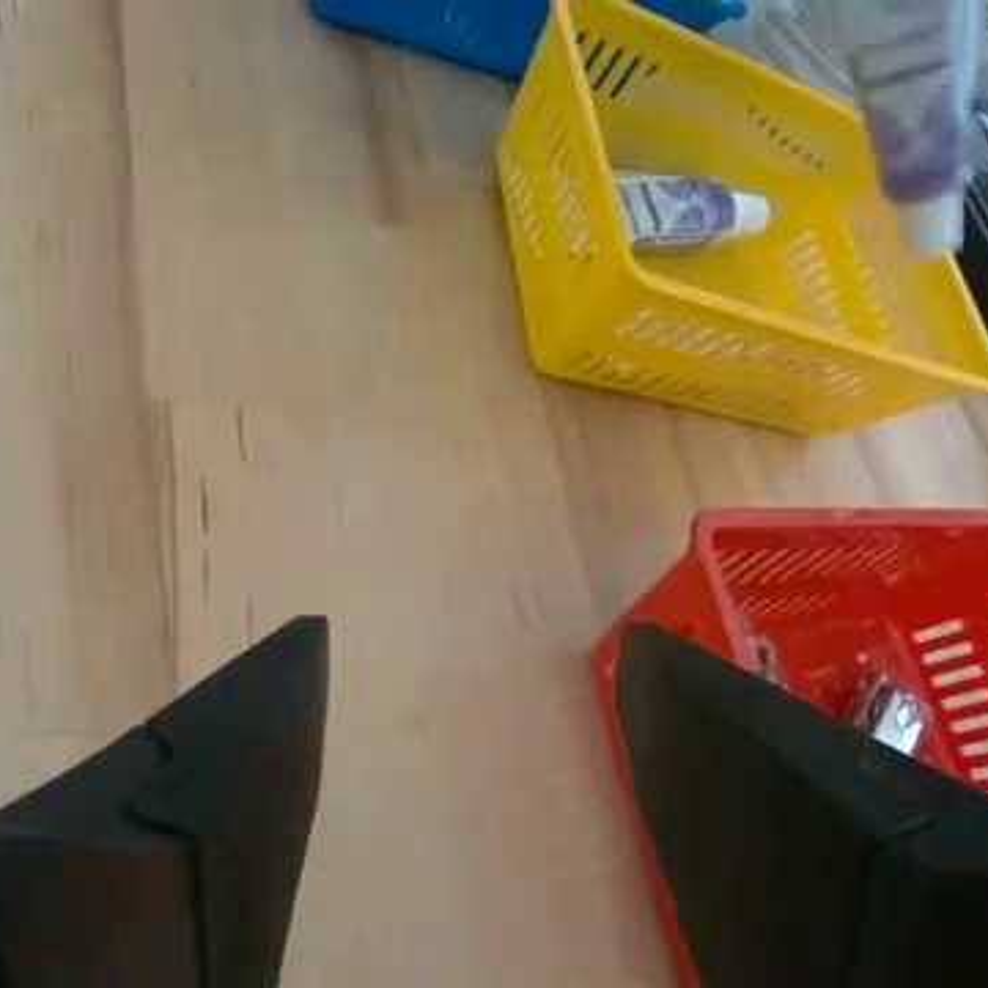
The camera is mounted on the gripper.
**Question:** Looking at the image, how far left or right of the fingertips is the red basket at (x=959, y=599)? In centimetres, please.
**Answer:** 15.5 right

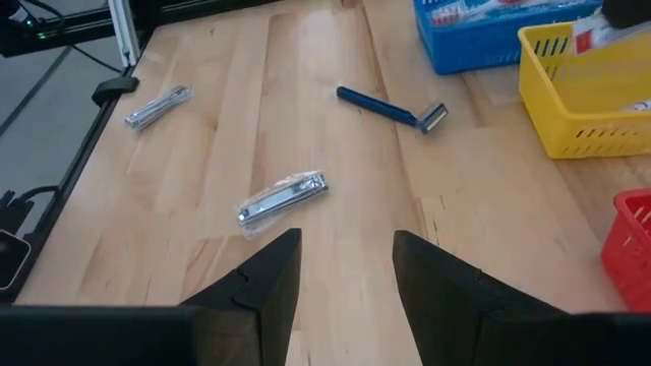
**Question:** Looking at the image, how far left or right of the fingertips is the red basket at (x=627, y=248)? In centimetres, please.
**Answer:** 15.5 right

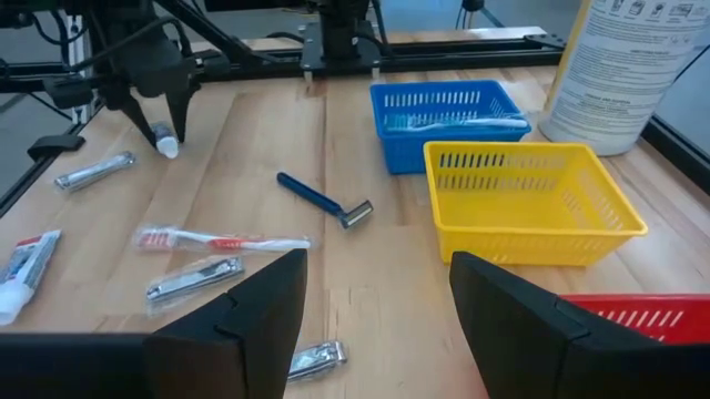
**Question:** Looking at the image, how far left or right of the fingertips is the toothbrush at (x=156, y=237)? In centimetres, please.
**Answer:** 19.4 left

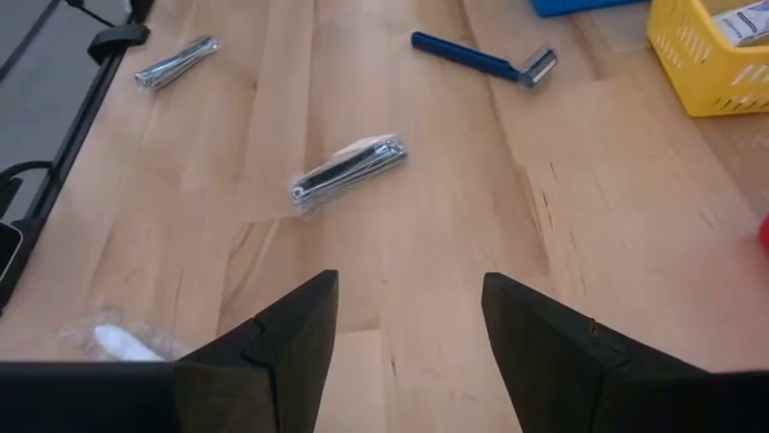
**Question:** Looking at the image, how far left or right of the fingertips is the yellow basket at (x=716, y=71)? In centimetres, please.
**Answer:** 16.9 right

